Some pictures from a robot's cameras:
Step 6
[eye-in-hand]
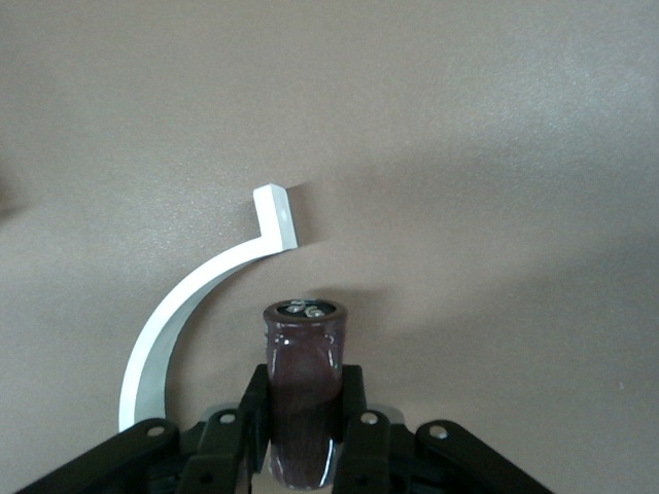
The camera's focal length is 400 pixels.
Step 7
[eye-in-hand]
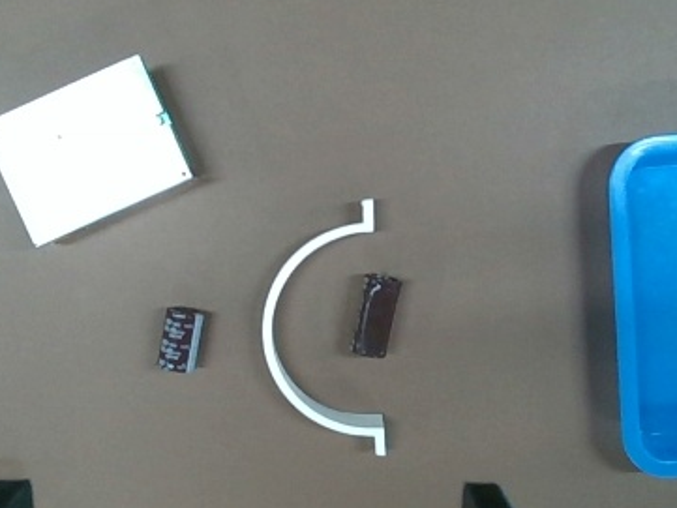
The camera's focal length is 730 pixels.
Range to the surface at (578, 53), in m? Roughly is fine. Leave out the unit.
0.58

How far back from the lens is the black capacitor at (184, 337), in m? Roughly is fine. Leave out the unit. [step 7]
0.55

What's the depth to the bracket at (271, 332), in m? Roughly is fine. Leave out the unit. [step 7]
0.56

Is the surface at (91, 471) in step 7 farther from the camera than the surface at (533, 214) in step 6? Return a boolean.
true

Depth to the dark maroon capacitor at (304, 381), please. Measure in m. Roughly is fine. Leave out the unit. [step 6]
0.14

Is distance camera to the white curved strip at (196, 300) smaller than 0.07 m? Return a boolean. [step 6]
false

